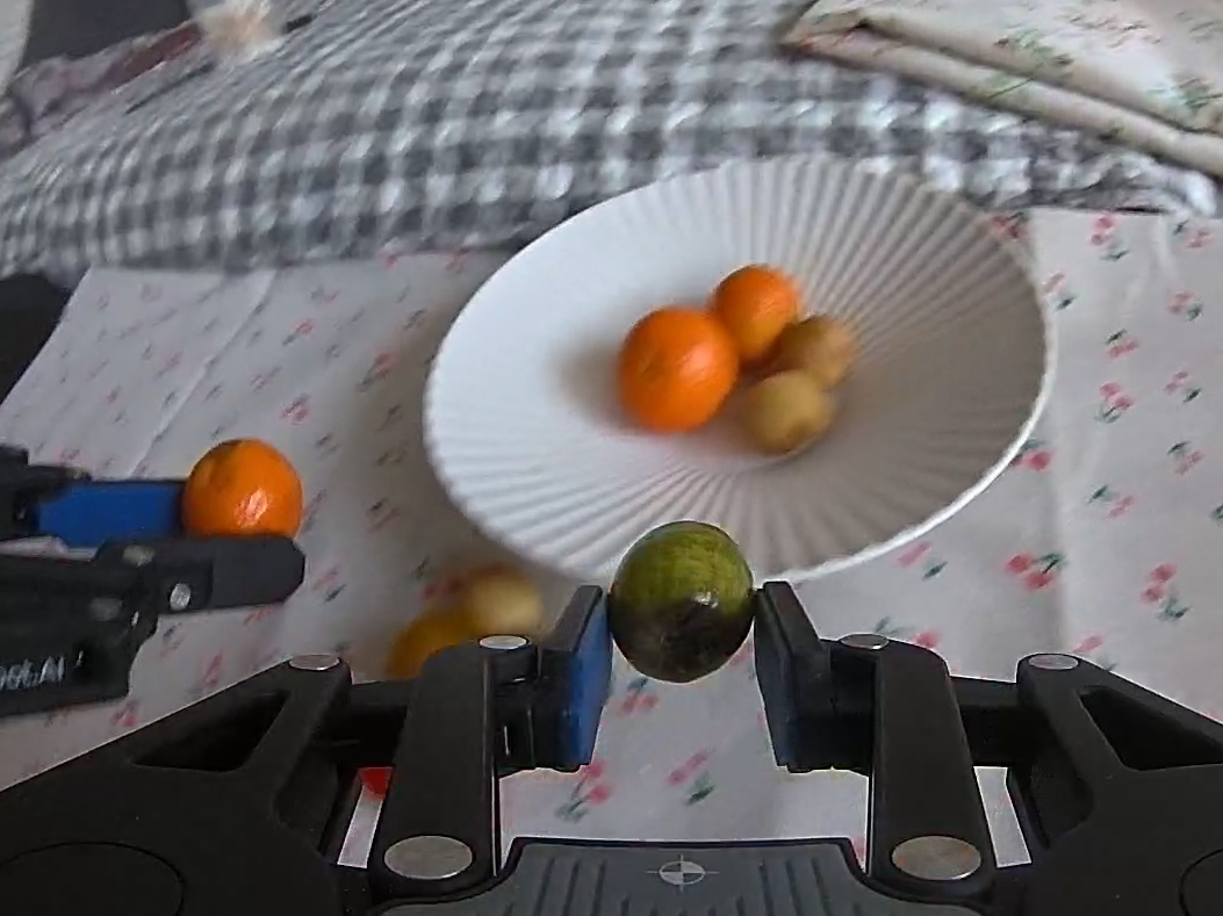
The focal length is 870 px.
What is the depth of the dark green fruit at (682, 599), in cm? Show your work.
Actual span: about 2.6 cm
Edges: (682, 521), (682, 682)
Span in the image = 682 - 521 = 161 px
Distance from the camera = focal length * actual span / span in the image = 870 * 2.6 / 161 = 14.0 cm
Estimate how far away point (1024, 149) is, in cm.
35.8
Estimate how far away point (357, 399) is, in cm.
36.8
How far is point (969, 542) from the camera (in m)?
0.262
